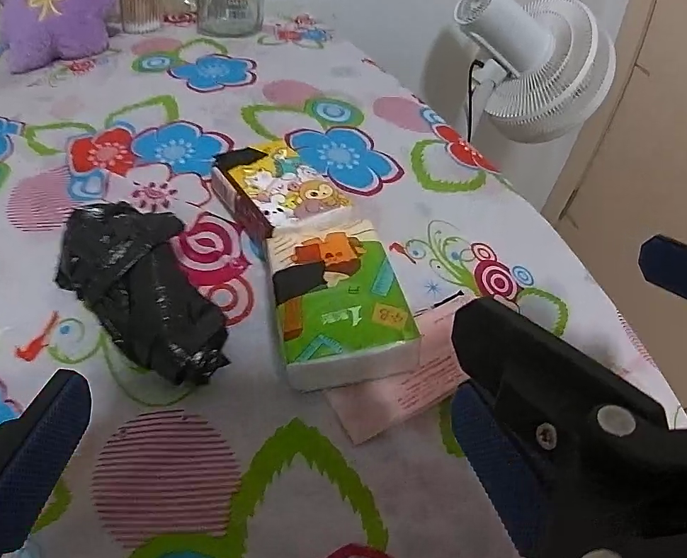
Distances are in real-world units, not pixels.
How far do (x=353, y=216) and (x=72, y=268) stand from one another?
0.137 meters

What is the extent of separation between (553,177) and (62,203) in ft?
4.483

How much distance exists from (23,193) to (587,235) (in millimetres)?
1345

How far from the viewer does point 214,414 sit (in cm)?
16.4

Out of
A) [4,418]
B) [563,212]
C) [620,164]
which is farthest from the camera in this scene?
[563,212]

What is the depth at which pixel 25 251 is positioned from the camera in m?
0.193

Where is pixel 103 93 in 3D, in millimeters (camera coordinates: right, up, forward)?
(-205, 162, 313)

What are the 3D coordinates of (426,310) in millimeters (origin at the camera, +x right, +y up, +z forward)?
(42, -16, 218)

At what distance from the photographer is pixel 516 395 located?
0.073 meters

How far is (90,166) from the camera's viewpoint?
0.803 ft

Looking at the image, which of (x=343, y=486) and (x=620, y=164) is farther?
(x=620, y=164)

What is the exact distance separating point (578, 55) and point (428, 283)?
1.841ft

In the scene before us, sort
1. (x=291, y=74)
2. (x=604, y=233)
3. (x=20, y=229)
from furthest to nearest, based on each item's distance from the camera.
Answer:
(x=604, y=233), (x=291, y=74), (x=20, y=229)

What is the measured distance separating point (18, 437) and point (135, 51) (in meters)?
0.443

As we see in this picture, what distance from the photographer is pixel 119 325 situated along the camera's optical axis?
0.518 feet

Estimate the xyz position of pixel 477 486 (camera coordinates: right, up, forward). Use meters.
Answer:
(0.059, -0.086, 0.163)

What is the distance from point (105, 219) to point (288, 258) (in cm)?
9.0

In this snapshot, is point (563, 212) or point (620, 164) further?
point (563, 212)

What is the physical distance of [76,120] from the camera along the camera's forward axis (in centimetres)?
28.2

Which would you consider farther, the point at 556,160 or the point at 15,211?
the point at 556,160

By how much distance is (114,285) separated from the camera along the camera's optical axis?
0.527ft

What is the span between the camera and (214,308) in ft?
0.572

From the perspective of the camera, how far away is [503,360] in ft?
0.283
